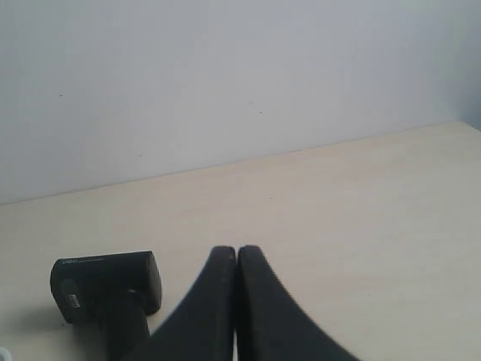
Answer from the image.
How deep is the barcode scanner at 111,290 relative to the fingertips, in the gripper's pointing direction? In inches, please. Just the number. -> 8.8
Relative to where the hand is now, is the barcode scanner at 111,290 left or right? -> left
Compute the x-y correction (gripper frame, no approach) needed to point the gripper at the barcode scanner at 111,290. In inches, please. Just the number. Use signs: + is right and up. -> (-4.4, -7.0)
